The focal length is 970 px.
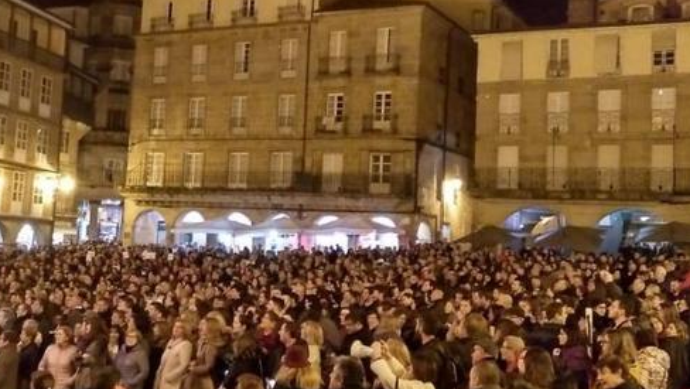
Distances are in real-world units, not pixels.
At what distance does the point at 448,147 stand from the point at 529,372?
40.2 meters

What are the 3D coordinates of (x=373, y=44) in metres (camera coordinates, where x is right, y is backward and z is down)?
(1.30, -44.18, -6.81)

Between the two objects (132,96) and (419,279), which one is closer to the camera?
(419,279)

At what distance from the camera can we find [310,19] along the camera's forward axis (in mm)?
45649

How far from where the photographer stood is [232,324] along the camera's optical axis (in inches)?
476

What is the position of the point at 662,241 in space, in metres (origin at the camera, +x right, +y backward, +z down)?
(8.88, -28.19, 1.29)

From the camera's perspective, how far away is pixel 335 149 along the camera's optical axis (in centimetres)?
4444

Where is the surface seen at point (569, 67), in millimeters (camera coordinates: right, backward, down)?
(9468, -42024, -5418)

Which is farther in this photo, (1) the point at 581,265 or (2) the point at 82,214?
(2) the point at 82,214

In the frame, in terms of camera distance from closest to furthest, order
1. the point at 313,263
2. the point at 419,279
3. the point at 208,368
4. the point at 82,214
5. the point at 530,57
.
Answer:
the point at 208,368, the point at 419,279, the point at 313,263, the point at 530,57, the point at 82,214

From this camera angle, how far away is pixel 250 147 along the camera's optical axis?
1820 inches

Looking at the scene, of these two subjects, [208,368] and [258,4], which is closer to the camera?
[208,368]

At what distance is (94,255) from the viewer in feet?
91.6

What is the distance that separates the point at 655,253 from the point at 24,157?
103 feet

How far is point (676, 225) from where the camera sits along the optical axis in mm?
28091

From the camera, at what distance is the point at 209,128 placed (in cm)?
4726

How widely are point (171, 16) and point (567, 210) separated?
21754mm

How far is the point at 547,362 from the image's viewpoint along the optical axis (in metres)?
7.01

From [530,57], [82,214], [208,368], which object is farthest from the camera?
[82,214]

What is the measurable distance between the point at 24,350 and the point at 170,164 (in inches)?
1477

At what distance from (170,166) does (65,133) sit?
748cm

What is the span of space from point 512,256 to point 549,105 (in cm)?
1791

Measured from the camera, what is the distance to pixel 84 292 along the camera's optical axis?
1734 cm
